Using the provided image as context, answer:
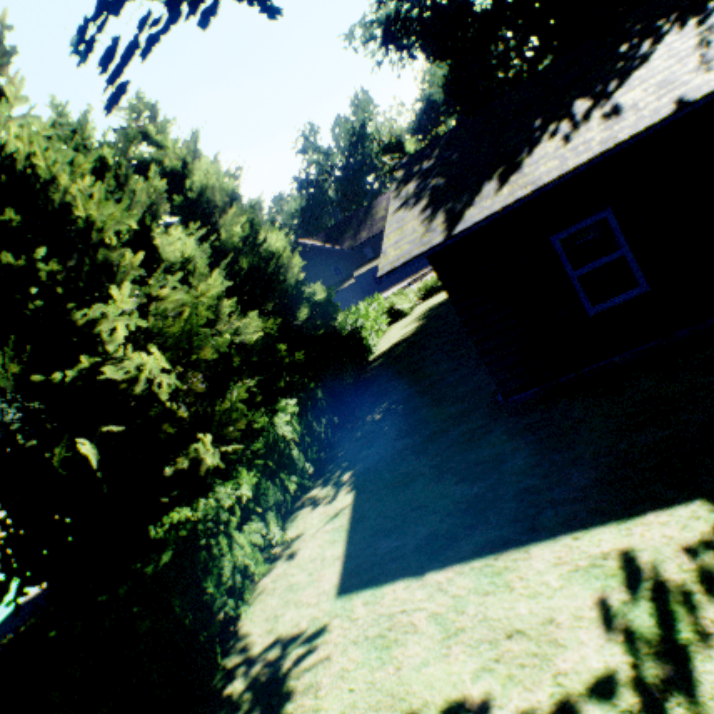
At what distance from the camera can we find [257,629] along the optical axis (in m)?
7.90

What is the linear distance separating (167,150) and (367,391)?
38.1 ft

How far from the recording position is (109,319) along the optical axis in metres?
10.2

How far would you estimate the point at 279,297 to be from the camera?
20518 millimetres

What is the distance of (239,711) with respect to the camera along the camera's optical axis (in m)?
6.40

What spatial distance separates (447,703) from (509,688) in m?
0.60

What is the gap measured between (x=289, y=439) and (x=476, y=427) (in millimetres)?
4934

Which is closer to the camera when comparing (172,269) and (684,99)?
(684,99)

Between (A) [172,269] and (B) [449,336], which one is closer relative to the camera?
(A) [172,269]

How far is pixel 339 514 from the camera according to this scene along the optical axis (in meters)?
10.3

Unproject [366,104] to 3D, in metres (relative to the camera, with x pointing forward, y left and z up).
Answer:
(78.30, -1.27, 37.30)

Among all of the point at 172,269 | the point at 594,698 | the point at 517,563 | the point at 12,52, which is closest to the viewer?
the point at 594,698

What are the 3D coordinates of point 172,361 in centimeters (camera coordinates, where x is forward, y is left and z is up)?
(1039, 364, -8)

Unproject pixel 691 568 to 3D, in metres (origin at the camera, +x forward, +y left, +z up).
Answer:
(5.00, -3.04, -1.92)

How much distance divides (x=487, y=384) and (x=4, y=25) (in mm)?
12641

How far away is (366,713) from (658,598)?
2987mm

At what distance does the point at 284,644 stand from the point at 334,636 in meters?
0.86

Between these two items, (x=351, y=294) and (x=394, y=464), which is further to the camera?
(x=351, y=294)

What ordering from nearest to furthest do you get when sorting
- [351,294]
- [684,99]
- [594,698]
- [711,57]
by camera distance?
1. [594,698]
2. [684,99]
3. [711,57]
4. [351,294]

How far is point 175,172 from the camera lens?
1973 cm

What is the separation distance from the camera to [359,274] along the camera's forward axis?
221 feet

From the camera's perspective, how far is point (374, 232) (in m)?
71.0

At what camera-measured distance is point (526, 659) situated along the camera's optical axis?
499 cm
